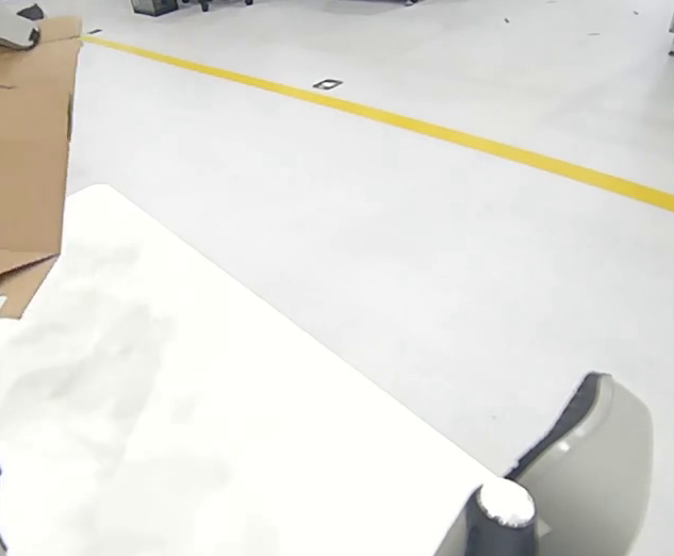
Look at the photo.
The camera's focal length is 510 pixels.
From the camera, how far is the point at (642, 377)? around 1.2 m
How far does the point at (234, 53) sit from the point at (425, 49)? around 1.1 m
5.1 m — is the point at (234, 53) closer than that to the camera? yes
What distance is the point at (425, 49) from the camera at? around 3.0 m
